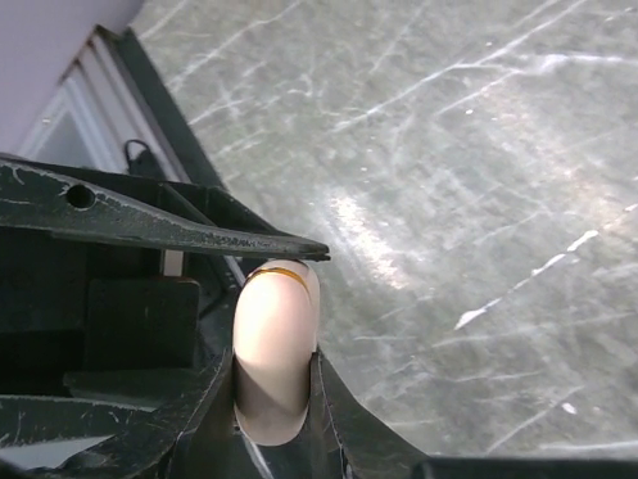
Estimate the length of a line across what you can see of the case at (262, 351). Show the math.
Physical span ≈ 2.2 cm
Endpoints: (233, 349), (311, 356)
Apparent span = √((311 − 233)² + (356 − 349)²) = 78 px
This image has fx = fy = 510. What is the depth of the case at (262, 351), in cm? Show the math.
Depth = focal length × physical span ÷ apparent span = 510 × 2.2 ÷ 78 = 14.4 cm
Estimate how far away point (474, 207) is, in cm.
36.7
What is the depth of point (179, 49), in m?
0.54
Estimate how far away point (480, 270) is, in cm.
36.3
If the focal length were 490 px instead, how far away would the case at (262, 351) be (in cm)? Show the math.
Depth = focal length × physical span ÷ apparent span = 490 × 2.2 ÷ 78 = 13.8 cm
